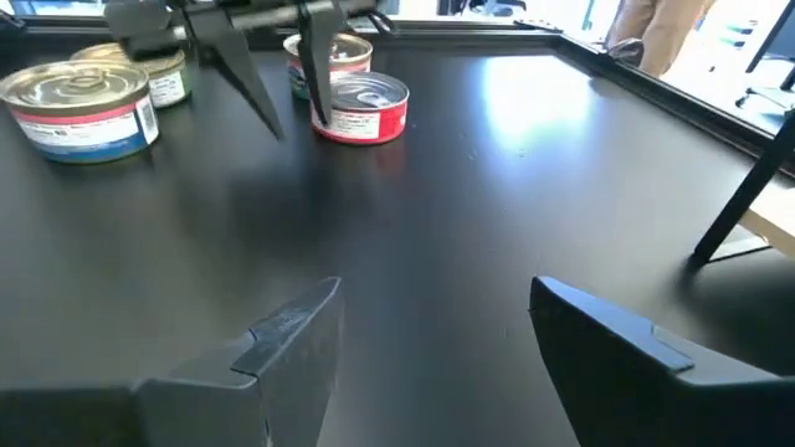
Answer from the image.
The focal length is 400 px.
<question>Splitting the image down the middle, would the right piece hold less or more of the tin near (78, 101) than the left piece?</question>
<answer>less</answer>
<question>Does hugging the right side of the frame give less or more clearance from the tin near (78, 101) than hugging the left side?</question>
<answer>more</answer>
